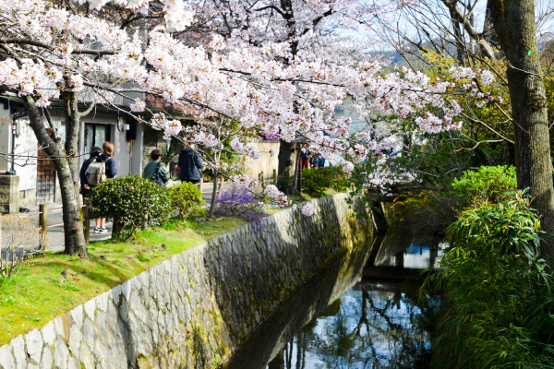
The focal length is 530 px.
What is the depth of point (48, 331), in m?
5.100
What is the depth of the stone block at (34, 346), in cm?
486.3
